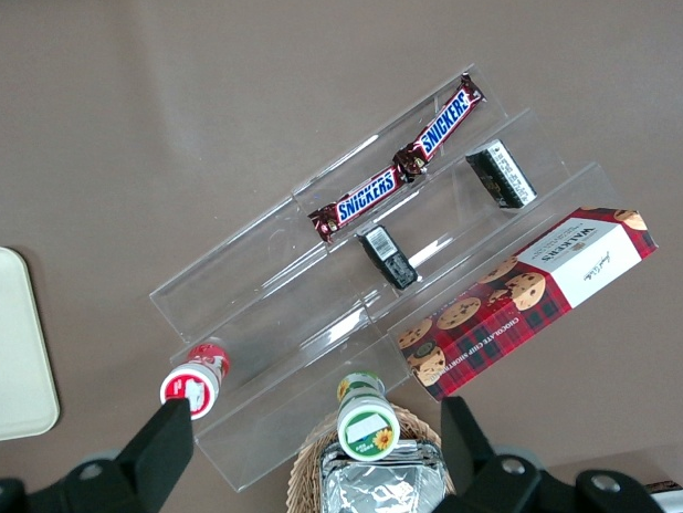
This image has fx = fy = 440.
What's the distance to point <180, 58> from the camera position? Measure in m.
Somewhere near 0.560 metres.
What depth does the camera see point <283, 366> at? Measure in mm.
That's 602 millimetres.
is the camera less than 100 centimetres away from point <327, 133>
Yes
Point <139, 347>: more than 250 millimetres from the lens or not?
Yes
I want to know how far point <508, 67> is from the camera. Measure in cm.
Estimated at 57.0 centimetres.
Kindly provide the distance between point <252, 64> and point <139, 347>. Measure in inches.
Roughly 15.8 inches in a straight line.
